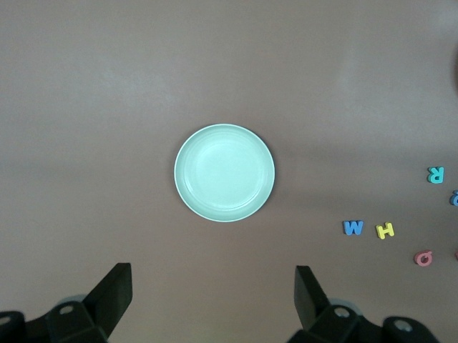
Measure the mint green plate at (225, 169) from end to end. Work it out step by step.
True span ≈ 19.9 cm
Edges: (174, 172), (274, 172)
Span in pixels = 274 − 174 = 100 px
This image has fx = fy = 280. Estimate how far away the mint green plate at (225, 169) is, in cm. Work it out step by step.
Depth = focal length × true span / span in pixels = 280 × 19.9 / 100 = 55.7 cm
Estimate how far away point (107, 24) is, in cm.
52.3
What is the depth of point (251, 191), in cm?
57.6
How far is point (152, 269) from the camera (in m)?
0.621
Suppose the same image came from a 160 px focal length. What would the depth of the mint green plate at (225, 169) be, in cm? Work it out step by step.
Depth = focal length × true span / span in pixels = 160 × 19.9 / 100 = 31.8 cm
